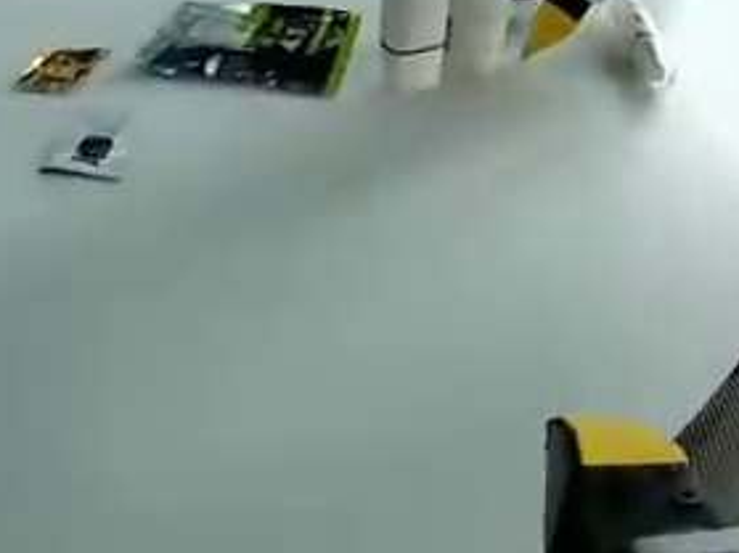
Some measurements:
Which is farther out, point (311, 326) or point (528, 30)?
point (528, 30)

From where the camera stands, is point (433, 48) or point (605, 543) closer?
point (605, 543)

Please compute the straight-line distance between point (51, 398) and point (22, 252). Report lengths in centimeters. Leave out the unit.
9.4

